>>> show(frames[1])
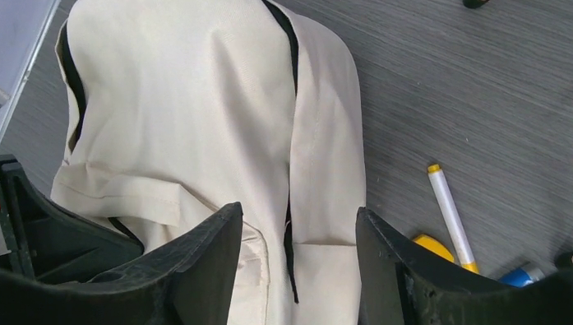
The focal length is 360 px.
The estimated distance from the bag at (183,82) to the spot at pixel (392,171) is 8.0 in.
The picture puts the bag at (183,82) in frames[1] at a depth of 11.1 in.
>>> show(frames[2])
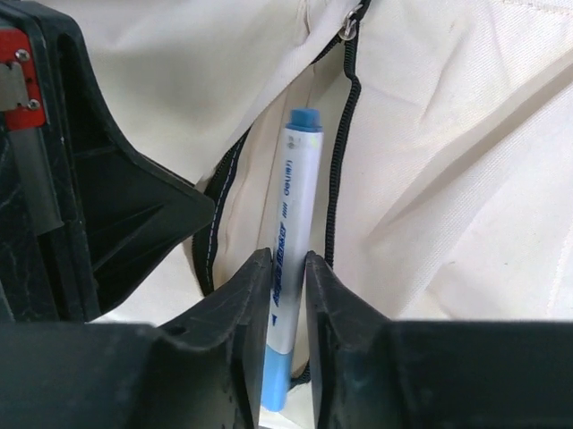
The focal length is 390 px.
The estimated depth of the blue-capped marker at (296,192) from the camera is 5.3 in.
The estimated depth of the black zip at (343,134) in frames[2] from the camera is 6.7 in.
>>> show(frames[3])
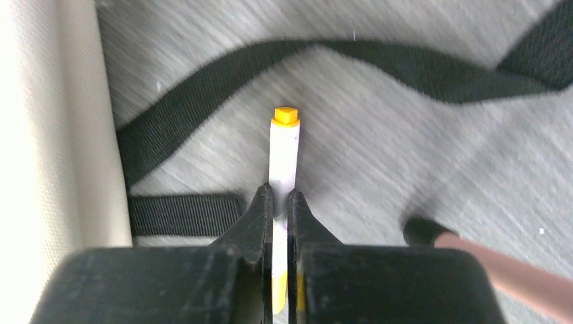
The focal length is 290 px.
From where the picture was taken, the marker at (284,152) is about 5.2 in away.
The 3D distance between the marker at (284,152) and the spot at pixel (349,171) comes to 1.5 in.
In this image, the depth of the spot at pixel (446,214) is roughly 6.3 in.
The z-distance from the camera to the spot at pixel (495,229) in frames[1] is 12.1 in.
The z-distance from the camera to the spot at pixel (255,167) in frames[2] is 8.1 in.
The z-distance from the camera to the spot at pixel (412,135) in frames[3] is 5.6 in.
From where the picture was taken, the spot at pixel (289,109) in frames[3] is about 5.1 in away.
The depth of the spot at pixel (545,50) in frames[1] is 11.9 in.
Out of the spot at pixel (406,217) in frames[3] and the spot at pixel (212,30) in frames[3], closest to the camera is the spot at pixel (212,30) in frames[3].
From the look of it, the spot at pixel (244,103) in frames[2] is 8.7 in from the camera.
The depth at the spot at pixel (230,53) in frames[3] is 4.9 in.
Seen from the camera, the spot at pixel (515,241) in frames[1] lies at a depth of 11.9 in.
